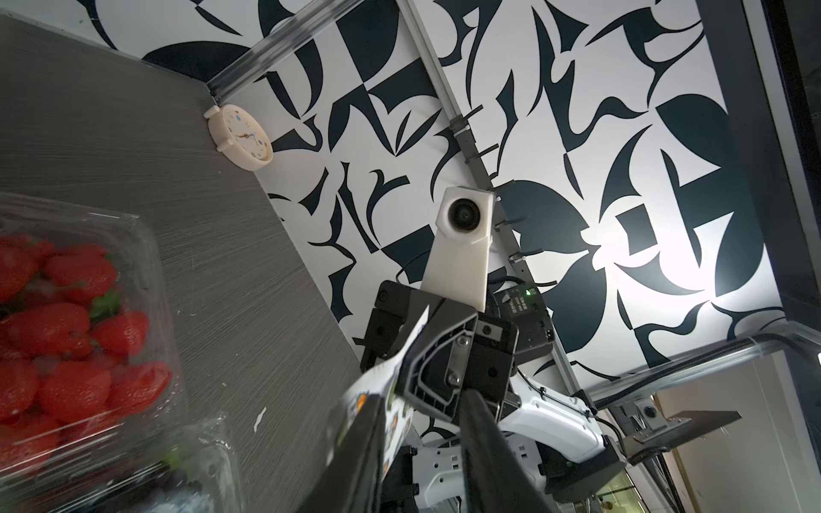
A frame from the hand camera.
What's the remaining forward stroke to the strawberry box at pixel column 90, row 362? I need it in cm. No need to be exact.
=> Approximately 11cm.
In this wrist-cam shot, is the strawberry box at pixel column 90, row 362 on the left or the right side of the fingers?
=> Left.
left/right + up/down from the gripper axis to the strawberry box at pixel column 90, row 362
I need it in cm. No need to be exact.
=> Left: 28cm; down: 10cm.
